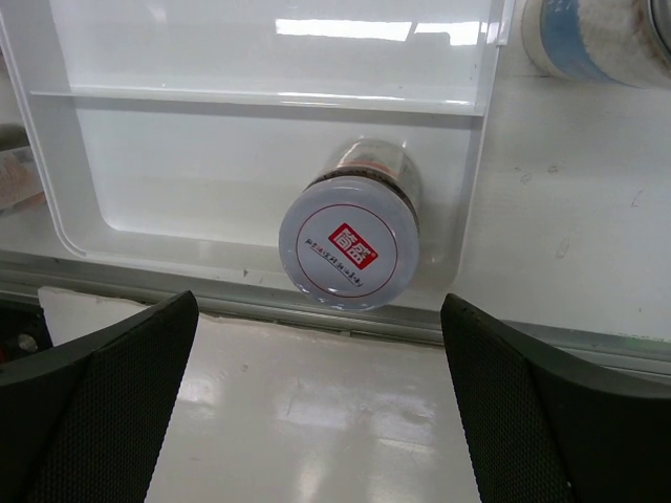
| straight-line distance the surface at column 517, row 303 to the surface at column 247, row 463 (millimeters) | 296 |
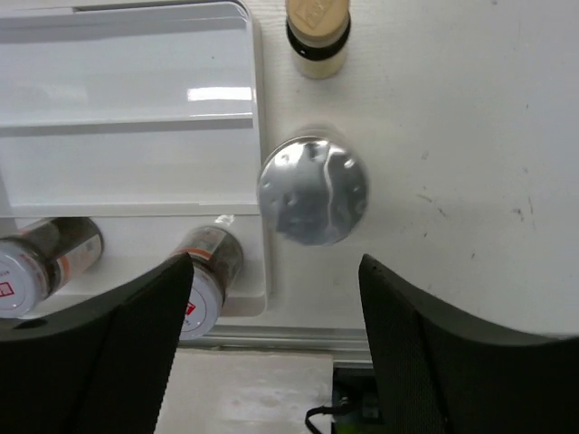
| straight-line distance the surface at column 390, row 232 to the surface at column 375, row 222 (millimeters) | 17 |
